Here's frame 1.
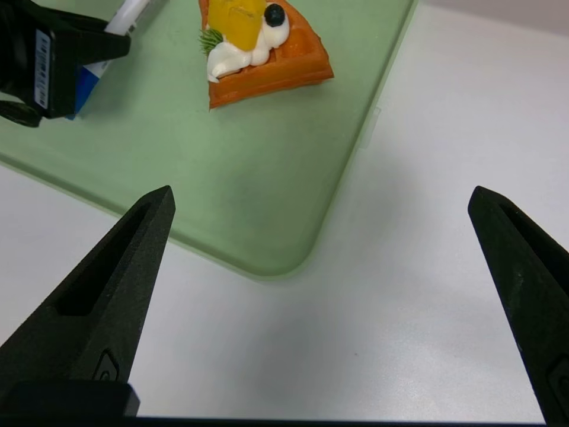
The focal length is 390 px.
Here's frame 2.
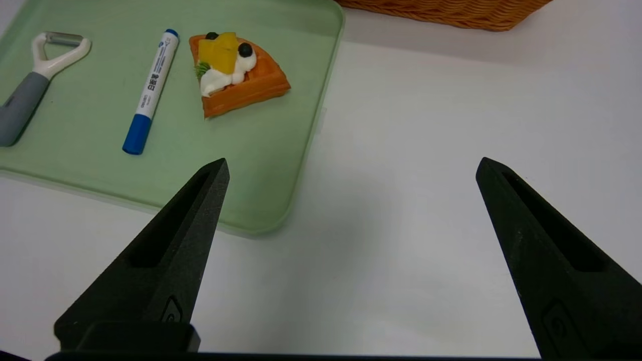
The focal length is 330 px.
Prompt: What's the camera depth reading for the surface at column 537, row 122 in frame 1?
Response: Depth: 246mm.

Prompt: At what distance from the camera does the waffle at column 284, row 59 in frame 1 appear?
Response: Its depth is about 245mm.

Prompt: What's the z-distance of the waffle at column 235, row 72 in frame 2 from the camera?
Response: Somewhere near 294mm.

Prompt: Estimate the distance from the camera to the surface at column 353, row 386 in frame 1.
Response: Roughly 238mm from the viewpoint.

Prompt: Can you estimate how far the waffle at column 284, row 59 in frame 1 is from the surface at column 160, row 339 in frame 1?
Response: 205mm or so.

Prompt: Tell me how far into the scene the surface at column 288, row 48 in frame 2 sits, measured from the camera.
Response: Close to 349mm.

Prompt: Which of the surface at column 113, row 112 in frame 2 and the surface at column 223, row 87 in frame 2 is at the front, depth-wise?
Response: Closer: the surface at column 223, row 87 in frame 2

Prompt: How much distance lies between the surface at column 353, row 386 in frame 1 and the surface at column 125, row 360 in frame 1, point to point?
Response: About 191mm apart.

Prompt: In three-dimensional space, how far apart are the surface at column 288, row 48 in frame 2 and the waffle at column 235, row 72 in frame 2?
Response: Estimated: 81mm.

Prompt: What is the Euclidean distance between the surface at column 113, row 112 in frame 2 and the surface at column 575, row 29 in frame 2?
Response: They're about 490mm apart.

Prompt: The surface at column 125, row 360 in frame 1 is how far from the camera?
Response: Around 82mm.

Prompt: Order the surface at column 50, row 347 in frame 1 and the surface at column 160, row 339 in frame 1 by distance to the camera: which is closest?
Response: The surface at column 50, row 347 in frame 1.

